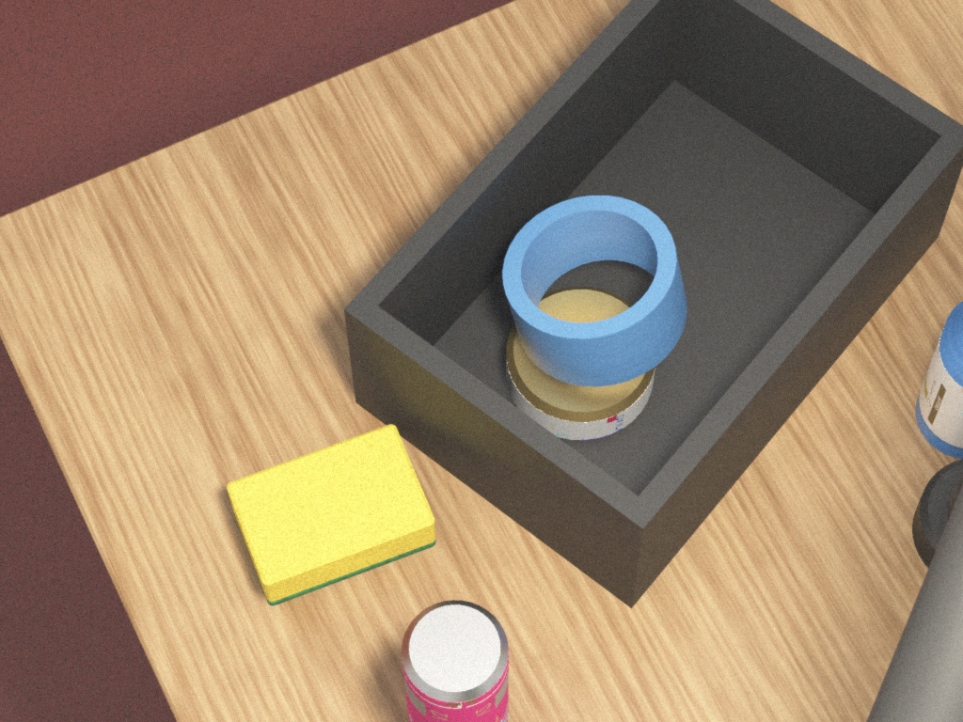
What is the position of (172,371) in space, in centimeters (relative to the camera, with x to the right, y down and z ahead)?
(-17.9, 0.6, 141.4)

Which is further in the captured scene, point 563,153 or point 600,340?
point 563,153

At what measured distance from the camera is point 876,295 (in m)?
1.394

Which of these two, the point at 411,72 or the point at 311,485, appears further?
the point at 411,72

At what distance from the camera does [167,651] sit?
1.341m

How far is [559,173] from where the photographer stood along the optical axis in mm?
1417

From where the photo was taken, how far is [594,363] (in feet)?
4.365

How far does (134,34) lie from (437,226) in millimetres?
1080

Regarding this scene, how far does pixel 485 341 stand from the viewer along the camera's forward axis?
1.418 m

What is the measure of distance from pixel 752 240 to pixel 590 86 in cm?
15.0

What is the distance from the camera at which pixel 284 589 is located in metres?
1.336

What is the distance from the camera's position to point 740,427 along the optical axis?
1.294 metres

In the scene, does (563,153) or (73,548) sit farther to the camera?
(73,548)

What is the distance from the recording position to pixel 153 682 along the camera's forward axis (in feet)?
6.720

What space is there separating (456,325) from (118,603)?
2.475ft

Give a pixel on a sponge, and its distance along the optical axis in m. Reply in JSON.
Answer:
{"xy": [332, 514], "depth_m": 1.336}

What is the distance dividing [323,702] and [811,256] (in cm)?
39.1

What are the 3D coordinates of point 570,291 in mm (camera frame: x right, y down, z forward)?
(51, -39, 1392)
